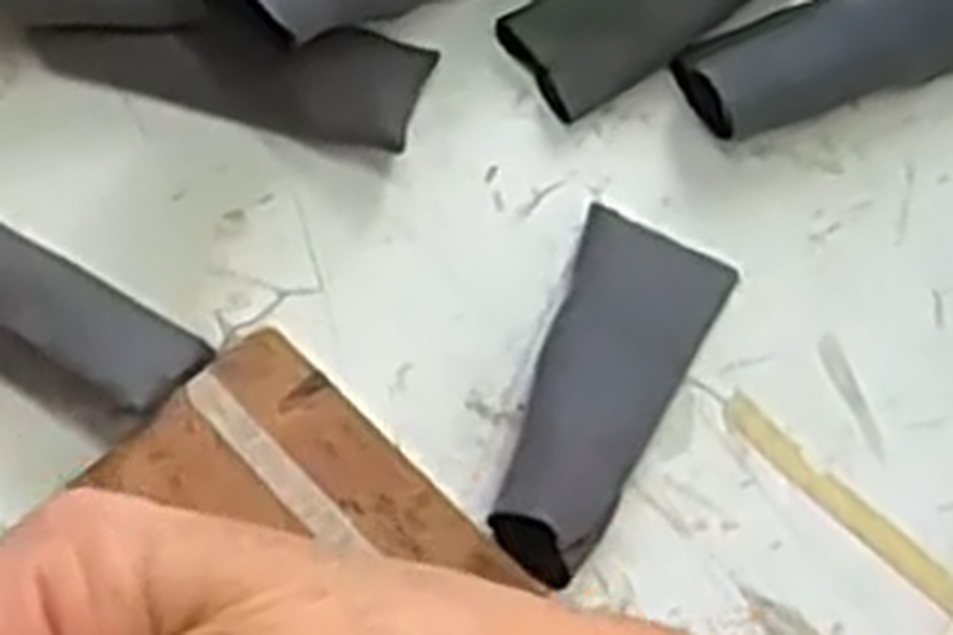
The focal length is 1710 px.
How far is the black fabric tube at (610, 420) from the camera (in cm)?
44.0
